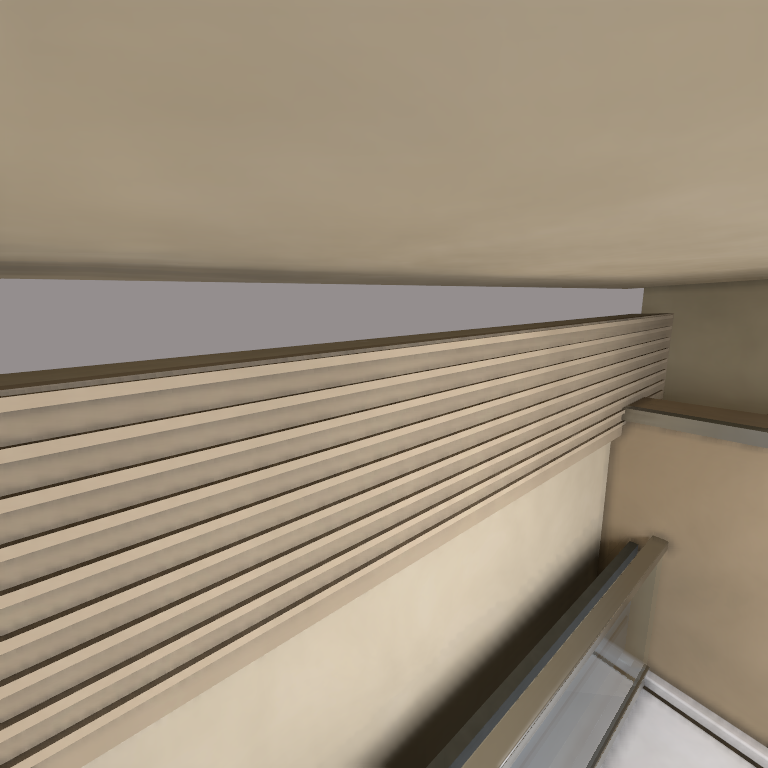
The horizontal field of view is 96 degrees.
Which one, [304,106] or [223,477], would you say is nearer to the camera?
[304,106]

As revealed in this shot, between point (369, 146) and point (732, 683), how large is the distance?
2.047 m

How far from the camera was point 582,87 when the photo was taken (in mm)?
112

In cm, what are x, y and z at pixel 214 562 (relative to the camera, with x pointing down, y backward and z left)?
(24.5, -47.5, 23.3)

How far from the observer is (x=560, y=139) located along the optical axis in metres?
0.147

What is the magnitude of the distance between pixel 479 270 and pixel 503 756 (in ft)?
3.255

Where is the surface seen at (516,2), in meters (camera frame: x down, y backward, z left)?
(-0.088, -0.080, -0.031)

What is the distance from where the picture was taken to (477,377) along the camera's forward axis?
784mm

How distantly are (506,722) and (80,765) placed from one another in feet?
2.594

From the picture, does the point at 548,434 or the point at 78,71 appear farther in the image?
the point at 548,434

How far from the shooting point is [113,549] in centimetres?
41.0

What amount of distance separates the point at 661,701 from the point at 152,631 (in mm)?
1945

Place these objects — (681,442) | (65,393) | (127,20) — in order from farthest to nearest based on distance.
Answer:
(681,442) → (65,393) → (127,20)

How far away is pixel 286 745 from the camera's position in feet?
2.131

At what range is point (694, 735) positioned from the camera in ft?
4.174

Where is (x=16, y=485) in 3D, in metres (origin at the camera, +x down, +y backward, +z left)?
(0.103, -0.352, 0.374)

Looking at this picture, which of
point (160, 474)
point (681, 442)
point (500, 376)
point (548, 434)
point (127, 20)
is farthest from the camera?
point (681, 442)

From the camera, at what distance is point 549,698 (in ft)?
2.683

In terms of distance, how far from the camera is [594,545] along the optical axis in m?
1.503

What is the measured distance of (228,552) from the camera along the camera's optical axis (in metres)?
0.484

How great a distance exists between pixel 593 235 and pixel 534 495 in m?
0.940

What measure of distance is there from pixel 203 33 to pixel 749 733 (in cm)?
220.9

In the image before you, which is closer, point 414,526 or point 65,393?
point 65,393
